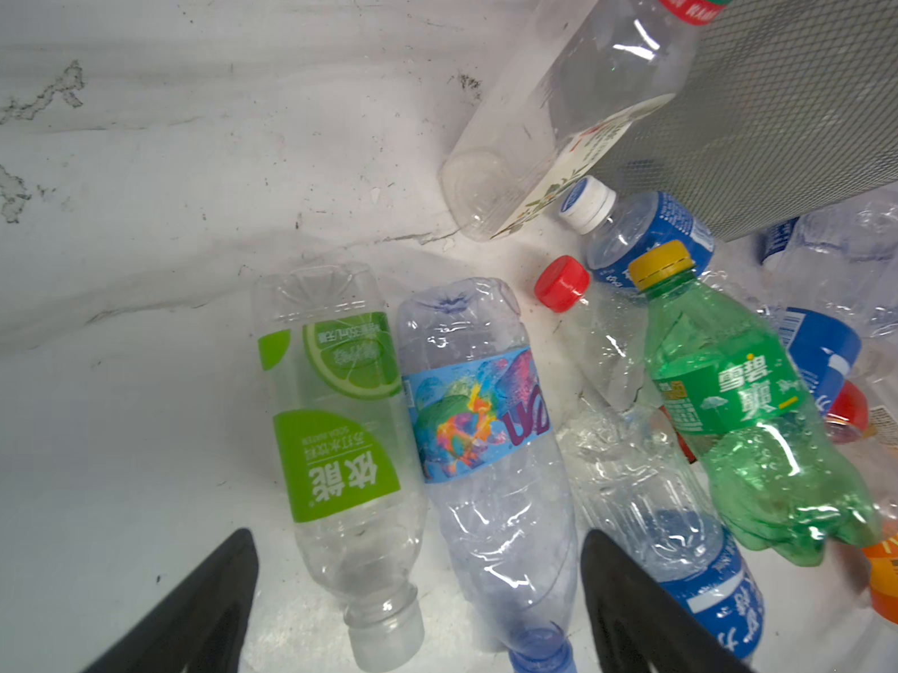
With the green bottle and the lime-green label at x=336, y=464 compared, the object at the greater distance from the fingertips is the green bottle.
Looking at the image, the white cap at x=590, y=200 is positioned relative to the lime-green label in this vertical direction: up.
Side of the gripper the white cap at x=590, y=200 is on (as seen in the image): right
Against the lime-green label, in depth from the camera, the white cap at x=590, y=200 is farther.
